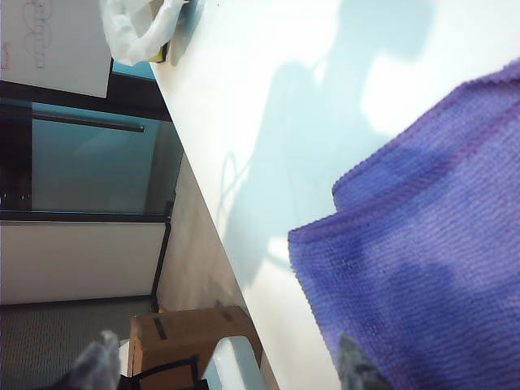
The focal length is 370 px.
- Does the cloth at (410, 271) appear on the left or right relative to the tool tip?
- Right
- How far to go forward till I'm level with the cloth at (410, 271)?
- Approx. 4.3 centimeters
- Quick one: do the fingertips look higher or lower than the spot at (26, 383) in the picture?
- Higher
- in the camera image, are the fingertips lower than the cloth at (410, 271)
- Yes
